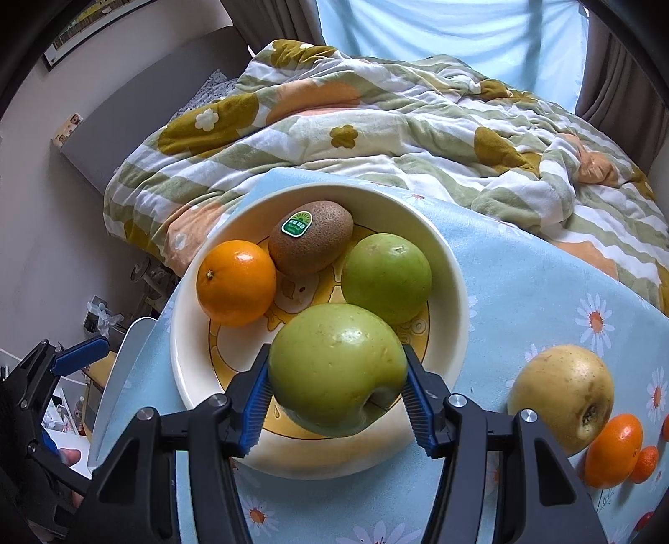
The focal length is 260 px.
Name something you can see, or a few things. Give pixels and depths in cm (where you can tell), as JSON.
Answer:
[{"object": "small tangerine", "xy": [646, 465]}, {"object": "quilted bed", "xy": [376, 117], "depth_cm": 49.3}, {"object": "large green apple", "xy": [335, 368], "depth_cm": 7.8}, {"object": "kiwi", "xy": [312, 237], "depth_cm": 16.0}, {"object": "cream bowl", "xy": [454, 289], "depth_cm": 13.3}, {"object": "yellow pear", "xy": [563, 396]}]

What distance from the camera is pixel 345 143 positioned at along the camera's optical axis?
20.36 inches

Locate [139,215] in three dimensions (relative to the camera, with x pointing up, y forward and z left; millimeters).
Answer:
(213, 600, 594)

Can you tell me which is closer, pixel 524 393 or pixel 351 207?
pixel 524 393

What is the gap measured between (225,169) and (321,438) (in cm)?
64.5

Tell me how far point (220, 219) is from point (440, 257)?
0.512m

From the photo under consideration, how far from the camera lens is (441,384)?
0.084 meters

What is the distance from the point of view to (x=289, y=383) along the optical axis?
8.3 centimetres

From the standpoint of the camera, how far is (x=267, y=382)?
3.76 inches

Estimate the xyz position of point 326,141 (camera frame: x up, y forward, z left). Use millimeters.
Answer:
(329, 524, 17)

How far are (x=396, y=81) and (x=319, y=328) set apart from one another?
2.549 ft

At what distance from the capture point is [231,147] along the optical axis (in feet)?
1.860

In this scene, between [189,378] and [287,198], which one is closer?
[189,378]

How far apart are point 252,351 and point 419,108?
2.270ft

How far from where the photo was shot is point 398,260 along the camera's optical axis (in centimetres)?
12.9

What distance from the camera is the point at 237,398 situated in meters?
0.078

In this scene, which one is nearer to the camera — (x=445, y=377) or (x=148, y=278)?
(x=445, y=377)

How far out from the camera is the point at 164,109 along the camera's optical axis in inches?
29.04
